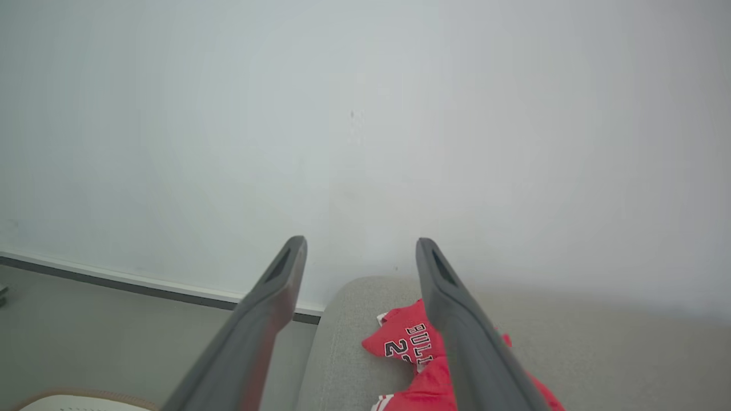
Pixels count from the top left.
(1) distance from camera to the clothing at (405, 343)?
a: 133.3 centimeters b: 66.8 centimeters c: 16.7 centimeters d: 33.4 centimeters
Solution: d
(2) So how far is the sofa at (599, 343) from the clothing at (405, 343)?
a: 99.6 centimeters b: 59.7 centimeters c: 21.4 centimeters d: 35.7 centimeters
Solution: d
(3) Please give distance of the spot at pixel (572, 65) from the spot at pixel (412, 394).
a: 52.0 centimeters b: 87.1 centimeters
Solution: a
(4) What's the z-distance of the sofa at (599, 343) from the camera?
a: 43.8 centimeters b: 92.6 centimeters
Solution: a
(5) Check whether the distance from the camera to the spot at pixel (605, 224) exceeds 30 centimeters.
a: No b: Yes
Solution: b
